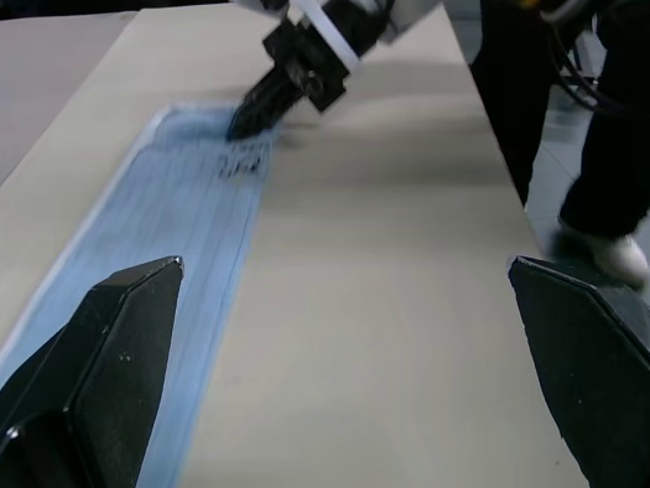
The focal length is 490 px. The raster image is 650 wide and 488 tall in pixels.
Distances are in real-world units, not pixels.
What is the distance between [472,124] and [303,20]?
0.499 ft

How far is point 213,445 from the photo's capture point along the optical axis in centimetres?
21.9

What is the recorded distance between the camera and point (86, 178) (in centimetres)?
37.1

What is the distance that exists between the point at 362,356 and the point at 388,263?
0.214 feet

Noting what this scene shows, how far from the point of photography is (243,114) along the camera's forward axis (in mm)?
387

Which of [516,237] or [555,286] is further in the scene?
[516,237]

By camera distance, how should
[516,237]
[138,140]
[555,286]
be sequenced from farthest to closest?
[138,140], [516,237], [555,286]

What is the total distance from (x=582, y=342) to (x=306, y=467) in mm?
162

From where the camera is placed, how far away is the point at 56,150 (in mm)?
407

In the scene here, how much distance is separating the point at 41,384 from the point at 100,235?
286 millimetres

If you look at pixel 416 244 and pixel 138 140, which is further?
pixel 138 140

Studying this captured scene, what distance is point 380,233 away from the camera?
1.015 ft

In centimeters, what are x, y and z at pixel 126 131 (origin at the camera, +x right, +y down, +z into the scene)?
(-17.2, -9.8, 41.8)

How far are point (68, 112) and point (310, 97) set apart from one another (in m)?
0.253

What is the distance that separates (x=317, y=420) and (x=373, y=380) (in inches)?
1.31

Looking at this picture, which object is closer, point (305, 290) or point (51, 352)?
point (51, 352)

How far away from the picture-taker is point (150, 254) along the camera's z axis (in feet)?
1.003

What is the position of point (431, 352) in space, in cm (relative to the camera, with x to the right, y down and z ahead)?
(5.3, 5.4, 24.6)

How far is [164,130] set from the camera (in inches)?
16.31

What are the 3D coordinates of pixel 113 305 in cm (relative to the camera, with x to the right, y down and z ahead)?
(-3.2, 0.9, 7.3)

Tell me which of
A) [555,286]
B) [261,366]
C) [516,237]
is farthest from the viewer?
[516,237]

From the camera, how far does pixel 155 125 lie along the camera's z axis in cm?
42.3

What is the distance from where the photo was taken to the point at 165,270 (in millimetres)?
94
